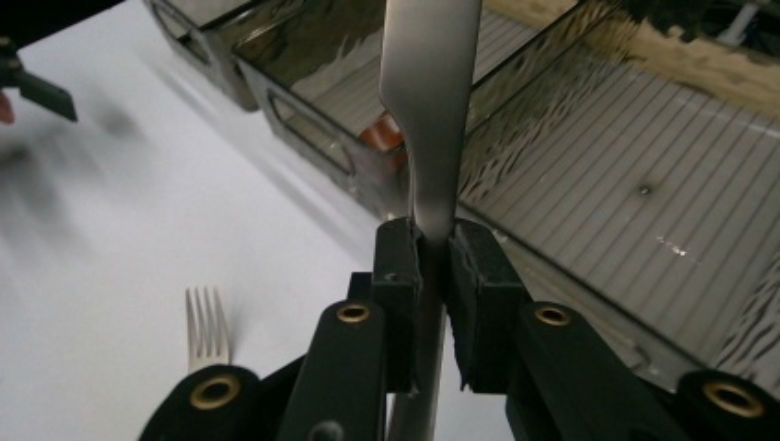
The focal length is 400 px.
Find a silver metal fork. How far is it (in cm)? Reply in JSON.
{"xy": [206, 326], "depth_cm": 24.0}
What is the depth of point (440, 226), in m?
0.094
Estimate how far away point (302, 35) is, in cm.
31.6
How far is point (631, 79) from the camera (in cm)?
31.6
